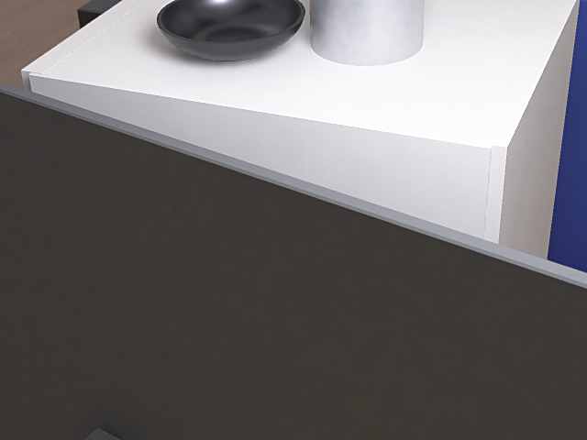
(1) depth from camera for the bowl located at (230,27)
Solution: 72.0 centimeters
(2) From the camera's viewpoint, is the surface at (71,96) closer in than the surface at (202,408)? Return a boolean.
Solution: false
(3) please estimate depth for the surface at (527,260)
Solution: 35.5 centimeters
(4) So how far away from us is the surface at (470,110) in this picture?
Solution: 60.7 centimeters
